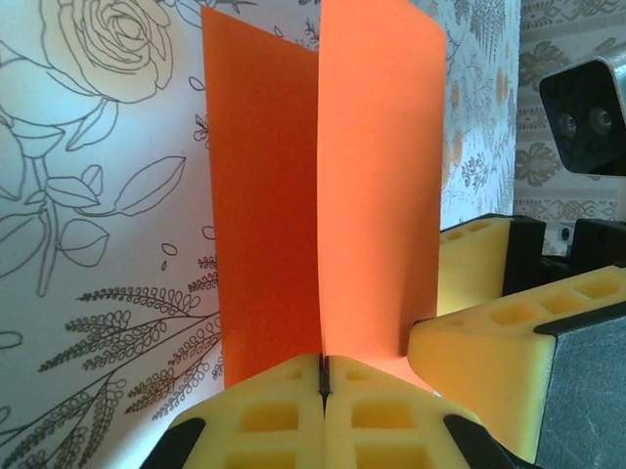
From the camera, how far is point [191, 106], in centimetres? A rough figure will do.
9
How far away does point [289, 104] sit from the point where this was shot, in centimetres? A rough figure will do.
12
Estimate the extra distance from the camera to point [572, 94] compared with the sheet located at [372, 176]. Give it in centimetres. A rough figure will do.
4
